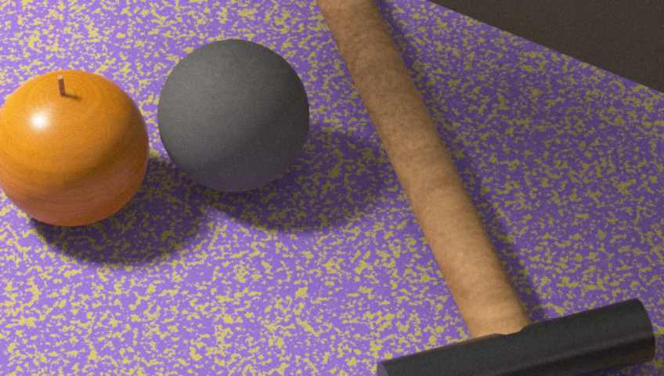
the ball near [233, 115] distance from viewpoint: 916 millimeters
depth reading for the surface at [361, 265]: 933 millimeters
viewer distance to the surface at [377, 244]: 941 millimeters
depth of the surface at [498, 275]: 895 millimeters
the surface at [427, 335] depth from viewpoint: 905 millimeters
